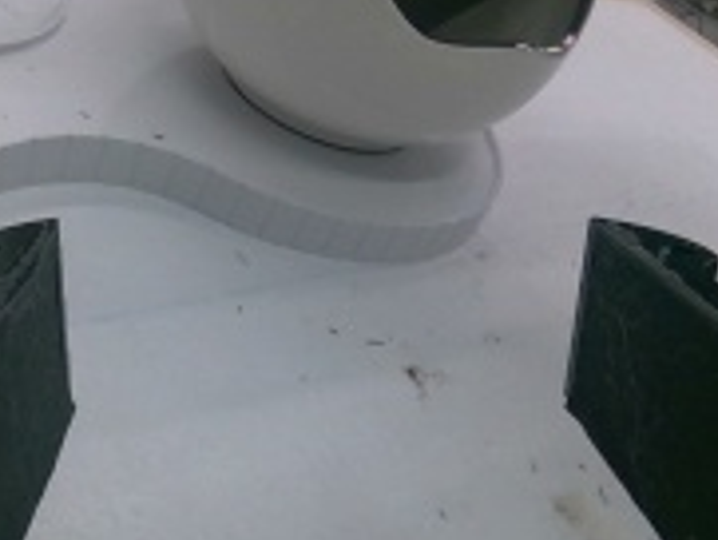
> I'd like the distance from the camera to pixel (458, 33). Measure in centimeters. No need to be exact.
29 cm
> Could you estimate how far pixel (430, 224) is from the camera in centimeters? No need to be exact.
28 cm
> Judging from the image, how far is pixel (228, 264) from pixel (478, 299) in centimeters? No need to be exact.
9 cm
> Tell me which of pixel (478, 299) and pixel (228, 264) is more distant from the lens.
pixel (478, 299)
